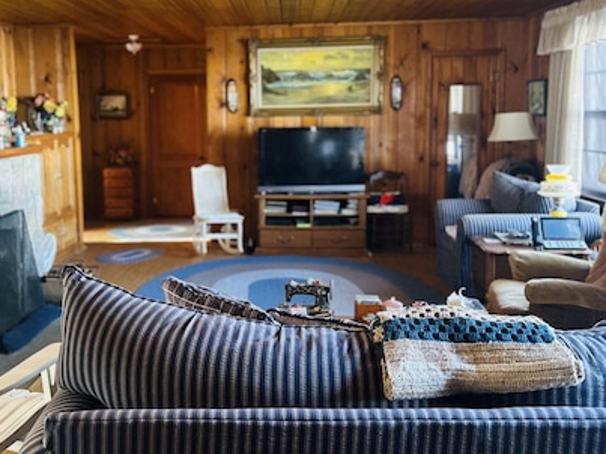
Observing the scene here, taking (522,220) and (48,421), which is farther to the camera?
(522,220)

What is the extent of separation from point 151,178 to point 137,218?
594 millimetres

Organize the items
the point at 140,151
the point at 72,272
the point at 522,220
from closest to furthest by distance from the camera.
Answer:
1. the point at 72,272
2. the point at 522,220
3. the point at 140,151

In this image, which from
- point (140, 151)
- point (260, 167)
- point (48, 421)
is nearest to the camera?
point (48, 421)

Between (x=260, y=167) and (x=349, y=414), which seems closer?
(x=349, y=414)

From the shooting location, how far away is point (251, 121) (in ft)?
20.3

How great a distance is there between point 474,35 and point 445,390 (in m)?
5.37

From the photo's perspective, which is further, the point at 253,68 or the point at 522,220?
the point at 253,68

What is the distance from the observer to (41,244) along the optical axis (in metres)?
4.42

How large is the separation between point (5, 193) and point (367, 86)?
3669 mm

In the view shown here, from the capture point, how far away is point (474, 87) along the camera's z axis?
601 cm

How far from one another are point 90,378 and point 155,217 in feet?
23.2

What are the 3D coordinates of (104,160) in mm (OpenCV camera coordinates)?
(-2725, -917, 7941)

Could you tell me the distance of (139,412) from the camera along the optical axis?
3.67 feet

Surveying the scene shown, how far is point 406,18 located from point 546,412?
5.18 metres

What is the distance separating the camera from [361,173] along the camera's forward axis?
5988mm

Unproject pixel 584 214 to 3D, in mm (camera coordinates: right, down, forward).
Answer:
(1773, -92, 3988)

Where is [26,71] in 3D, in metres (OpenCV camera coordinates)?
(-2.77, -1.56, 5.67)

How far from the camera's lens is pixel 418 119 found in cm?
611

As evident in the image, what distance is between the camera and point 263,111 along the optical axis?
612cm

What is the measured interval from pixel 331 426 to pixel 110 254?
5.08 m

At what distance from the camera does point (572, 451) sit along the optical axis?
1.16 metres

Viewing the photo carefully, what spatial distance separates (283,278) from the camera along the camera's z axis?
4977mm
